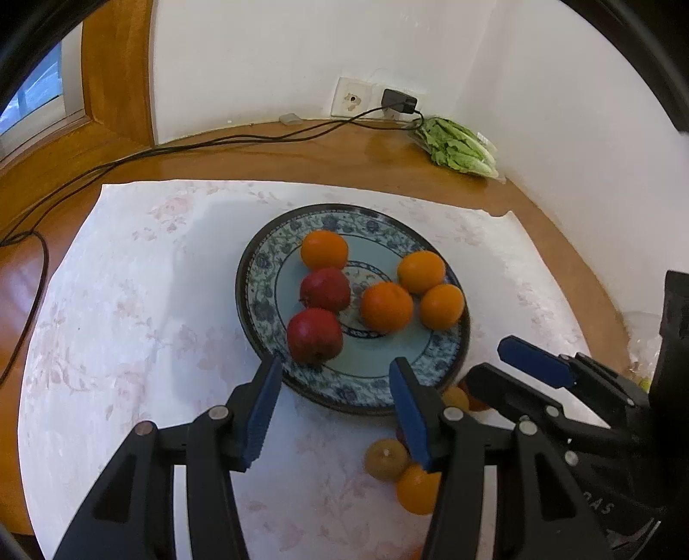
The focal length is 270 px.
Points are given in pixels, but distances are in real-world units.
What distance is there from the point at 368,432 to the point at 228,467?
10.4 centimetres

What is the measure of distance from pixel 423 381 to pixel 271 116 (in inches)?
18.32

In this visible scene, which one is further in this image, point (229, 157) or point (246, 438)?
point (229, 157)

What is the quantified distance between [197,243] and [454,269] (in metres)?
0.243

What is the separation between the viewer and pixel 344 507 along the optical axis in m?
0.115

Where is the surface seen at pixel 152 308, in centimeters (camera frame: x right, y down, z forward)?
(-12.7, 1.0, 15.4)

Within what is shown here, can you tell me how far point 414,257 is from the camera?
19.3cm

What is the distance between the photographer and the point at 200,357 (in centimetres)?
14.5

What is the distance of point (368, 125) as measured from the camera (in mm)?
468

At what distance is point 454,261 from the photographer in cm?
25.7

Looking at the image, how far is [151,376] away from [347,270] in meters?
0.161

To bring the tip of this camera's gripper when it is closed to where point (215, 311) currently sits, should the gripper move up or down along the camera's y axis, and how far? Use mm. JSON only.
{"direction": "up", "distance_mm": 23}

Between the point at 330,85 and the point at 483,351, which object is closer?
the point at 483,351

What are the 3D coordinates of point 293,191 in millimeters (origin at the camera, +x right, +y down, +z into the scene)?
(-44, -111, 270)

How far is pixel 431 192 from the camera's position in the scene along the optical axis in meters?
0.351

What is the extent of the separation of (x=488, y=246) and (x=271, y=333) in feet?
0.934

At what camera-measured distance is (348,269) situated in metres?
0.207

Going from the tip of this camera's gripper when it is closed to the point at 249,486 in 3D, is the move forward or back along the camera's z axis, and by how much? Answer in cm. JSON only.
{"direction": "back", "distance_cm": 1.9}

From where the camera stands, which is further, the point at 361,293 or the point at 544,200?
the point at 544,200

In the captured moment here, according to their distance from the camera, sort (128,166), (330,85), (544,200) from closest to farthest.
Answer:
(128,166) → (330,85) → (544,200)

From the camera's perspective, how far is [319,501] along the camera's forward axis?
115 millimetres

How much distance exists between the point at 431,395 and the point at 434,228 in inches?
9.50

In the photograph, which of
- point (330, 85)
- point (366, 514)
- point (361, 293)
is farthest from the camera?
point (330, 85)

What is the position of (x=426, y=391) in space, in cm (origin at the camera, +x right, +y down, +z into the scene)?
(3.4, 3.6, 8.9)

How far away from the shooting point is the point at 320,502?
0.115m

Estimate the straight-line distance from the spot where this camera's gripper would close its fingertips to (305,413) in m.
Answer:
0.041

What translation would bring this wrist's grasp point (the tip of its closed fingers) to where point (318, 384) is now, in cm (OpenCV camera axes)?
(-0.9, 1.6, 1.5)
